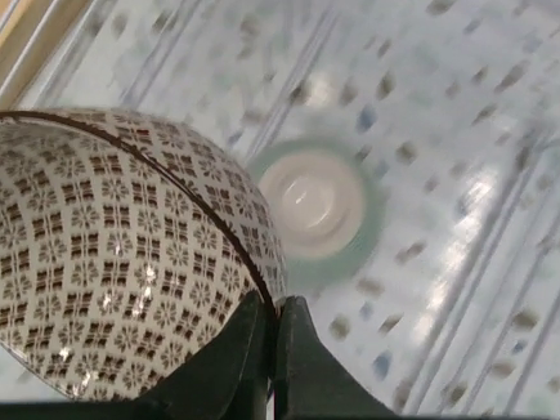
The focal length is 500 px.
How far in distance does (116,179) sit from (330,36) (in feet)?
0.981

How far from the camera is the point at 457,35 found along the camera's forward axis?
406 millimetres

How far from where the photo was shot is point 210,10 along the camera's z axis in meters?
0.426

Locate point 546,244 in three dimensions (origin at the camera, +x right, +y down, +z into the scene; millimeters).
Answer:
(207, 26, 378)

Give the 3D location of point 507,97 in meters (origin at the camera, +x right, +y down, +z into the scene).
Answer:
(0.184, -0.091, 0.396)

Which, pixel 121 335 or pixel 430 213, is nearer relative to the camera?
pixel 121 335

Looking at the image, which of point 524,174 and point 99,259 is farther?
point 524,174

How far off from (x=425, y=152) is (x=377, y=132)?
0.041 m

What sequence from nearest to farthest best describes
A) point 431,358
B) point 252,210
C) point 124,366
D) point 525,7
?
1. point 252,210
2. point 124,366
3. point 431,358
4. point 525,7

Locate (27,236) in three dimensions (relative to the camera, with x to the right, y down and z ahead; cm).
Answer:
(-8.2, 0.9, 16.6)

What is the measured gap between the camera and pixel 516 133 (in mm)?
392

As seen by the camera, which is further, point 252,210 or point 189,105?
point 189,105

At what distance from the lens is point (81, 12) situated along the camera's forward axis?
426 millimetres

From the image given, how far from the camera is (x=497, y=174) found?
0.389m

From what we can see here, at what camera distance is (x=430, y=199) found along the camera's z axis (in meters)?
0.390

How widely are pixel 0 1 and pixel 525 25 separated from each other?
43.7cm

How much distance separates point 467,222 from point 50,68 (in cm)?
36.2

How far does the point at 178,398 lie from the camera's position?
0.075 metres

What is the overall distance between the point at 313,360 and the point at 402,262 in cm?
30.6

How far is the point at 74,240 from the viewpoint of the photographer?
17.2 cm

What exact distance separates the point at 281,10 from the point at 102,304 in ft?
1.054

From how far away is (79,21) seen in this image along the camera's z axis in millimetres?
429

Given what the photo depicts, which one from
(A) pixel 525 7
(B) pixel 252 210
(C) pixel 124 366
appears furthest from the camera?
(A) pixel 525 7
